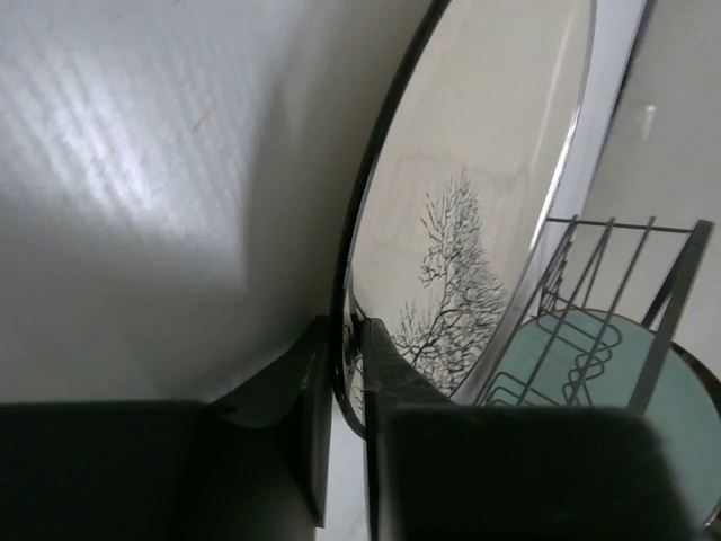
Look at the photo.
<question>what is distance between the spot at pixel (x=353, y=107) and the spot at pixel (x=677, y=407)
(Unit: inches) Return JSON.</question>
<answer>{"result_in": 16.0}</answer>
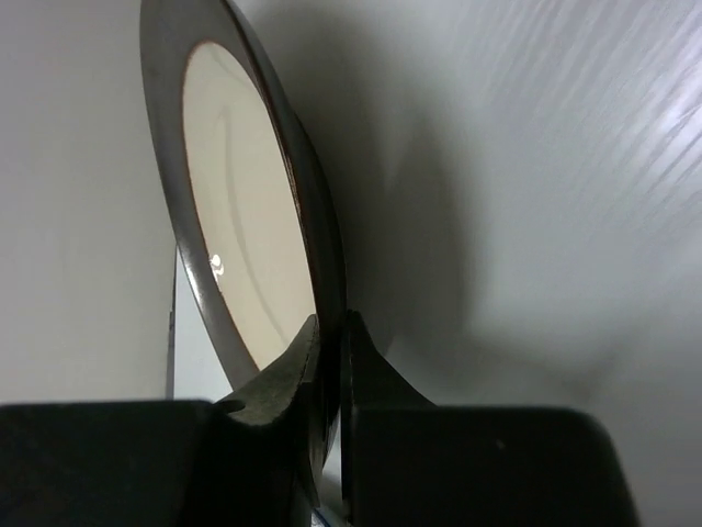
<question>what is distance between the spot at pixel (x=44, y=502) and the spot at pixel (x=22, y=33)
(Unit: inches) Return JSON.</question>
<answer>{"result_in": 14.3}</answer>
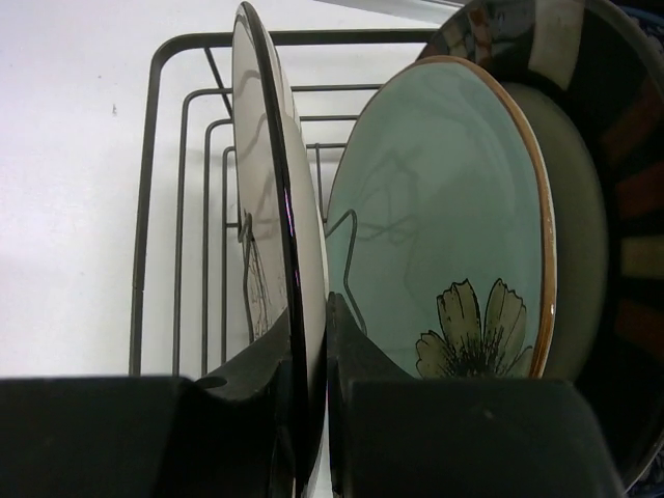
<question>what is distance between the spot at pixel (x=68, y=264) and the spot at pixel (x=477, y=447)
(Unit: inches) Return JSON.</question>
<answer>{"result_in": 13.6}</answer>
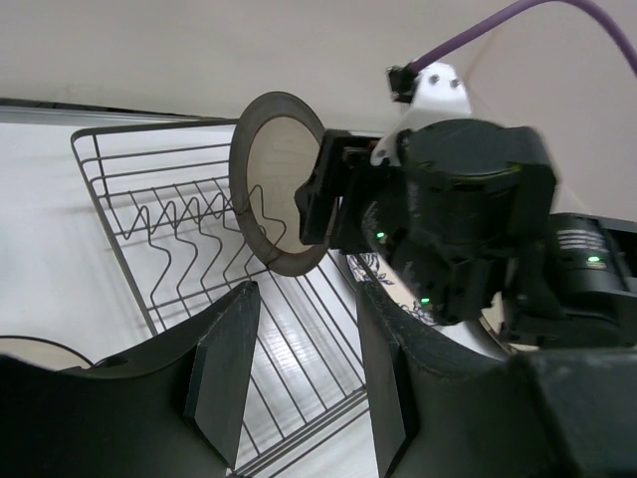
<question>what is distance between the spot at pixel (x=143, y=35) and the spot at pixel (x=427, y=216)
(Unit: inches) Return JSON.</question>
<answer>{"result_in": 21.8}</answer>
